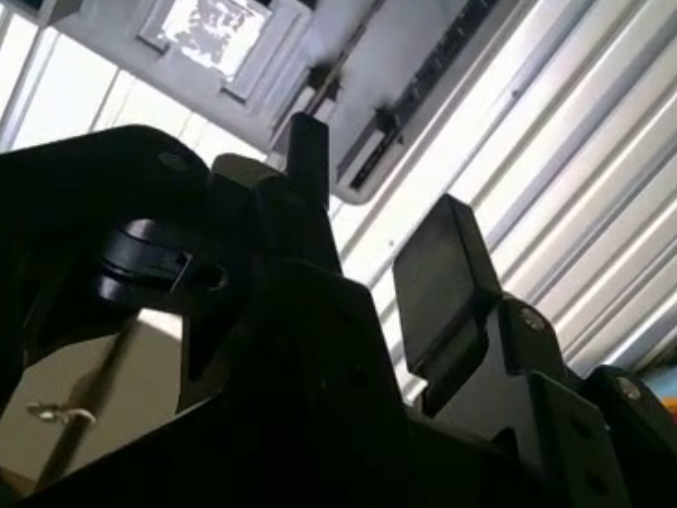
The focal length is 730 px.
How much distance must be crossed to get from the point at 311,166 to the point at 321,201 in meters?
0.012

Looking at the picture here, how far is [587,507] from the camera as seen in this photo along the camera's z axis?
7.7 centimetres

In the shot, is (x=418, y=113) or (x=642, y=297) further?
(x=642, y=297)

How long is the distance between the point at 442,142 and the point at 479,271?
22.8 cm

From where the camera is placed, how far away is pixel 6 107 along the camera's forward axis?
0.350 m

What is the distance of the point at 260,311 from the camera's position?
0.311ft

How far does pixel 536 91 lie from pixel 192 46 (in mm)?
157

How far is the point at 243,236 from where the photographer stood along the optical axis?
105 mm

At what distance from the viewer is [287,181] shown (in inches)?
4.75

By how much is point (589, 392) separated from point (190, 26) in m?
0.249

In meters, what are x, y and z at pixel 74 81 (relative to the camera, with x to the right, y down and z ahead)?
(-0.125, -0.082, 0.342)

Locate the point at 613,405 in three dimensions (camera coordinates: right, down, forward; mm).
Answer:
(41, 22, 108)

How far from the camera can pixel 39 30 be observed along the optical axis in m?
0.331

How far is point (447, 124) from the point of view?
34.2 cm

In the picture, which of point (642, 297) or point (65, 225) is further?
point (642, 297)

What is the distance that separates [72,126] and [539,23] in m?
0.226

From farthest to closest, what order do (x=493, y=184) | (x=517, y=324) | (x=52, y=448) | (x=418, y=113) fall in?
1. (x=52, y=448)
2. (x=493, y=184)
3. (x=418, y=113)
4. (x=517, y=324)

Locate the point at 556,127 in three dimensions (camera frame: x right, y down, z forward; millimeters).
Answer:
(103, -60, 340)

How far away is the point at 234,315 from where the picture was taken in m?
0.106

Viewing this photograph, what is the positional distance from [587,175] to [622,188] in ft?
0.063

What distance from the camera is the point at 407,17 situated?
308 millimetres

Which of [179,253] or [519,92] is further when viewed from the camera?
[519,92]

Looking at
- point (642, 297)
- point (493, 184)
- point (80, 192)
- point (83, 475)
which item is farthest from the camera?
point (642, 297)
